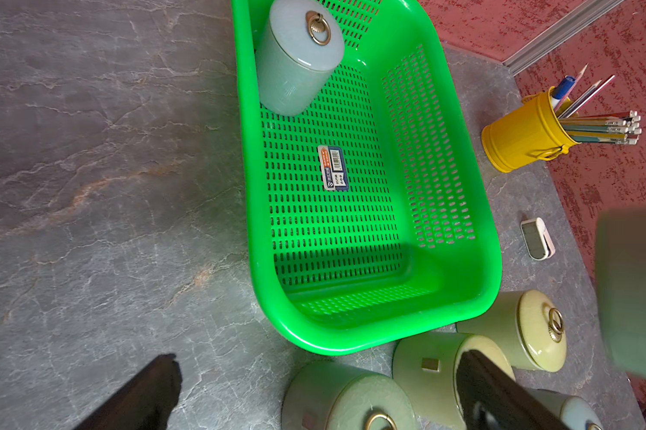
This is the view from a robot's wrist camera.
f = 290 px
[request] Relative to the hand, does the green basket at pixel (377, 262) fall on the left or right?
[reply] right
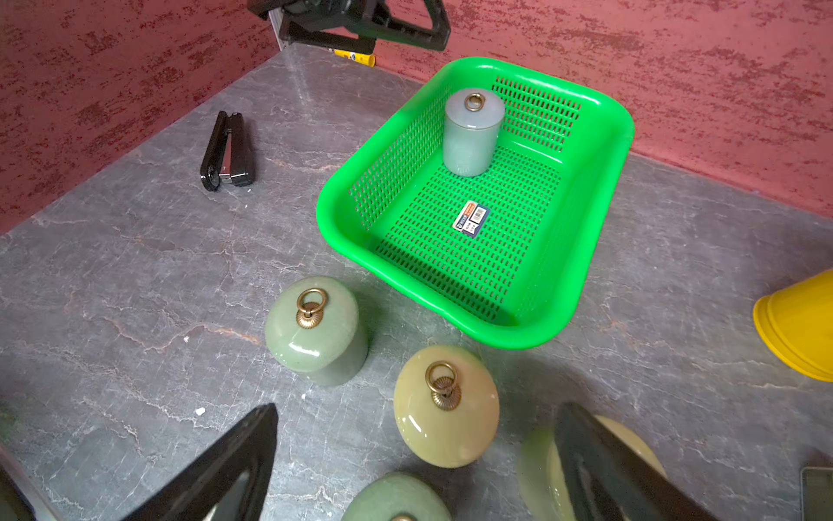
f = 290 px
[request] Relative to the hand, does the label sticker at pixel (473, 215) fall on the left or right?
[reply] right
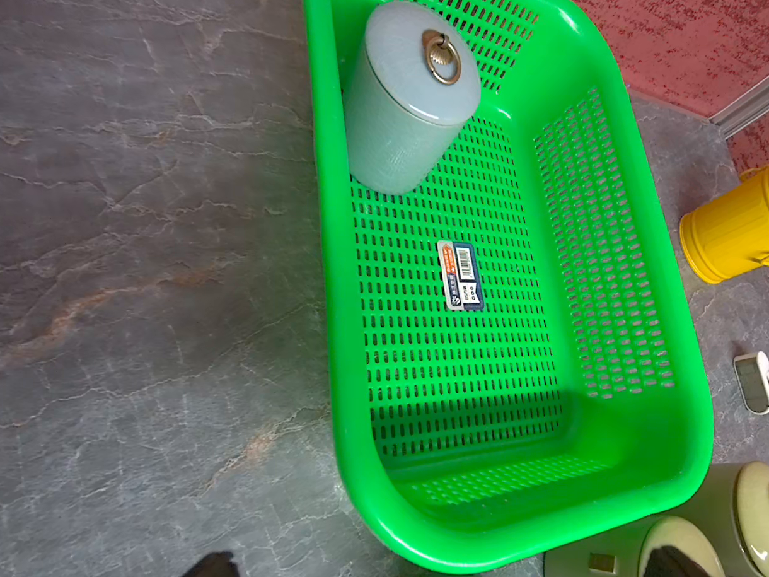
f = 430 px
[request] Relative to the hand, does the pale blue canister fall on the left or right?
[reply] left
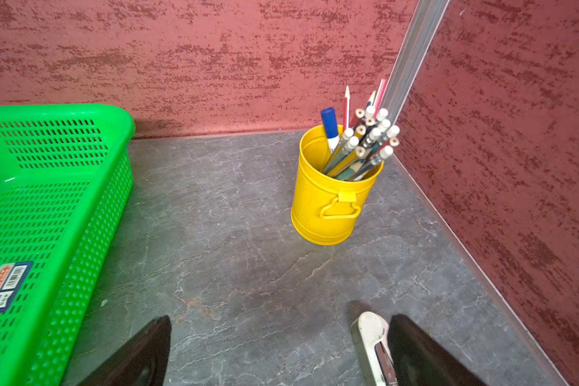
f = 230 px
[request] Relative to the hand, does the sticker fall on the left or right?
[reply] left
